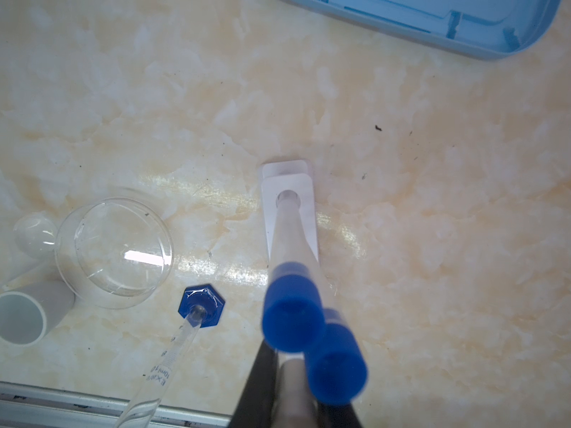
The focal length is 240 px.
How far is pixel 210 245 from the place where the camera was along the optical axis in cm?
22.5

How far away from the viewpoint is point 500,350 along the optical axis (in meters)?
0.247

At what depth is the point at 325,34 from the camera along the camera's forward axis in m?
0.194

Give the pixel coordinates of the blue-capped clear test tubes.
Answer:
(291, 315)

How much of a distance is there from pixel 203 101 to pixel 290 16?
94 mm

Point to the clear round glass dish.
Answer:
(114, 252)

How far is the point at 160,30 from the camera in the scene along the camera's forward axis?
193mm

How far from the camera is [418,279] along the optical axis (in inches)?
9.15

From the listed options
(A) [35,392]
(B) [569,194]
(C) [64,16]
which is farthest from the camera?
(A) [35,392]

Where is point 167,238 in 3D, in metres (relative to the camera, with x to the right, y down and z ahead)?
(-0.107, 0.021, 0.223)

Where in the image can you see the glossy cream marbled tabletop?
[433,185]

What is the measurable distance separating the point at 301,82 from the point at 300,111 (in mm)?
21

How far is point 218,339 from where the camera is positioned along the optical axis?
0.792 ft

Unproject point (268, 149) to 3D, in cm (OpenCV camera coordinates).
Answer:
(-1.4, -5.2, 21.0)

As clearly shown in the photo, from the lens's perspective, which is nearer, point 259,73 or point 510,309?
point 259,73

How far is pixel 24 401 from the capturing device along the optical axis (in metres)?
0.253

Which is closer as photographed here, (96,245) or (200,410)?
(96,245)

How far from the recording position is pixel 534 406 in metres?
0.260

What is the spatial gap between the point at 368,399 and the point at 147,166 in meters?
0.312

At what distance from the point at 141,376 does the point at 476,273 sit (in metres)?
0.352
